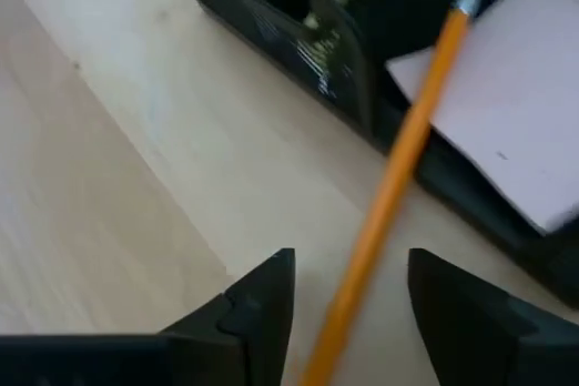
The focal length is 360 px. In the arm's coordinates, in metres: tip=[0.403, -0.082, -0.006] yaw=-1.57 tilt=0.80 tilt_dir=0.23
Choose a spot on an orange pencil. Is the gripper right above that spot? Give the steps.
Orange pencil: pixel (387, 194)
Where the gripper would land: (351, 261)
Gap right in the image ≈ 0.013 m
Gap up in the image ≈ 0.019 m
Image right, in the arm's axes = (cos(yaw), sin(yaw)) = (cos(-1.57), sin(-1.57)) = (0.001, -1.000)
Image up, in the arm's axes = (-sin(yaw), cos(yaw)) = (1.000, 0.001)
Move = gap right × image right + gap up × image up = 0.013 × (0.001, -1.000) + 0.019 × (1.000, 0.001) = (0.019, -0.013) m
New position = tip + move = (0.403, -0.082) + (0.019, -0.013) = (0.422, -0.095) m
Length of the move = √(0.019² + (-0.013)²) = 0.023 m
Lined up (within 0.02 m)? 0.023 ≥ 0.02, so no
